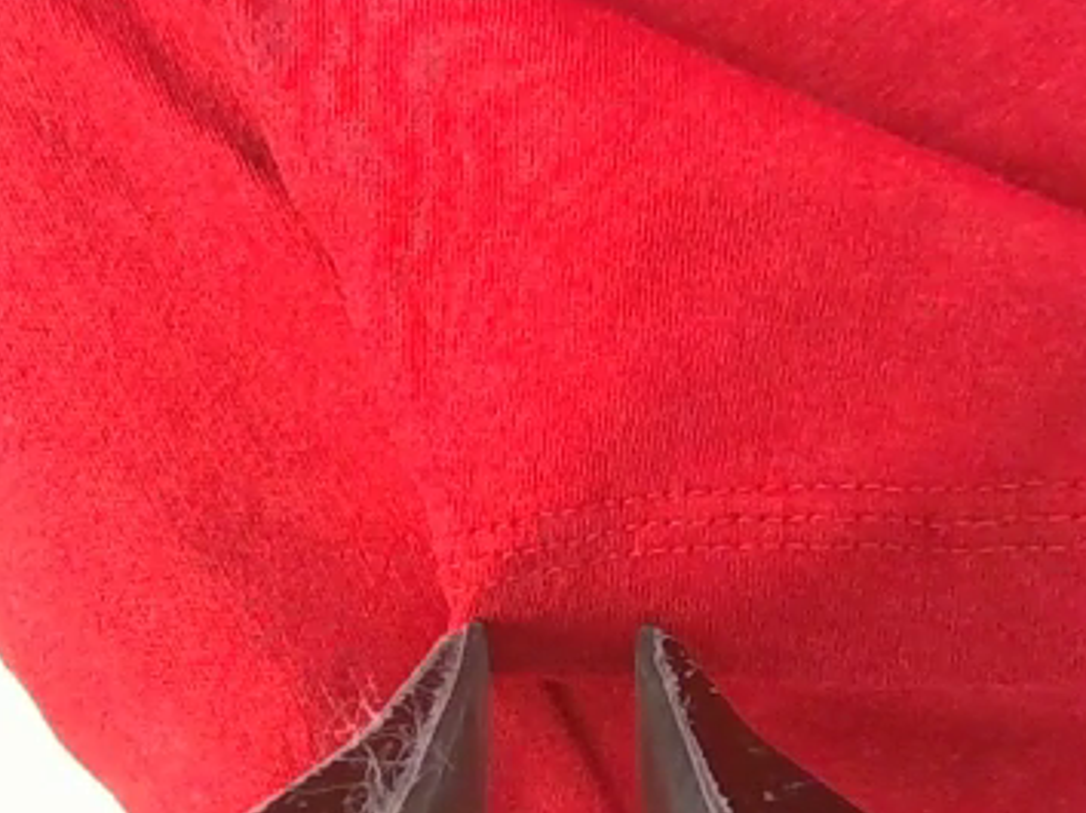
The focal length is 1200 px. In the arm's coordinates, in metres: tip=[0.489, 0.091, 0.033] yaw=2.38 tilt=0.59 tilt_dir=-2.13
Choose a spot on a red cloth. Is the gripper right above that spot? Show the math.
Red cloth: at (931, 237)
Where the gripper would land: (562, 659)
Error right in the picture ≈ 0.043 m
Error up in the picture ≈ 0.052 m
Picture right, in the arm's axes = (cos(yaw), sin(yaw)) = (cos(2.38), sin(2.38)) = (-0.724, 0.690)
Picture up, in the arm's axes = (-sin(yaw), cos(yaw)) = (-0.690, -0.724)
Move = error right * picture right + error up * picture up = 0.043 * (-0.724, 0.690) + 0.052 * (-0.690, -0.724) = (-0.067, -0.008) m
Goal = tip + move = (0.489, 0.091) + (-0.067, -0.008) = (0.422, 0.083) m
Distance to move = sqrt((-0.067)^2 + (-0.008)^2) = 0.067 m
Lined up (within 0.02 m)? 0.067 >= 0.02, so no
